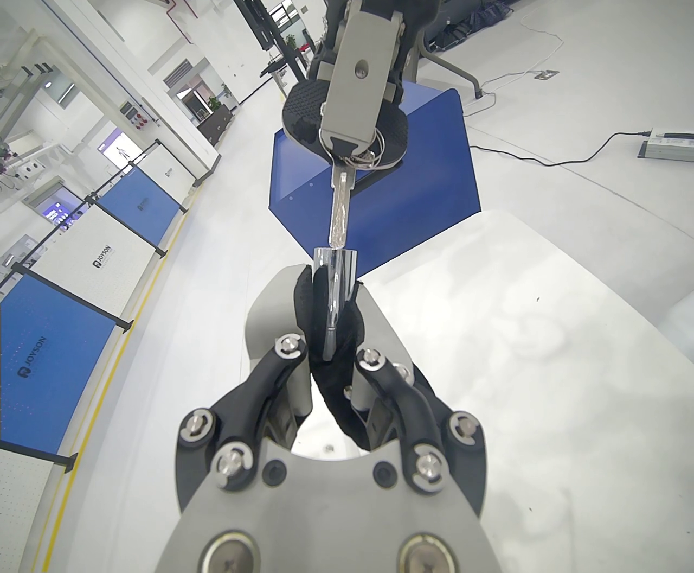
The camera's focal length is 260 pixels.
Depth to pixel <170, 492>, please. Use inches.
50.0 in.
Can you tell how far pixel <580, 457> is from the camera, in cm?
25.1 cm.
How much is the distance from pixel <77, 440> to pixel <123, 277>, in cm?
187.6 cm.
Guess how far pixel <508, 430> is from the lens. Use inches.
11.8 in.
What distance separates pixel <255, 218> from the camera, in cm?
282.2 cm.
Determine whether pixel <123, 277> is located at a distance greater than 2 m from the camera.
Yes.
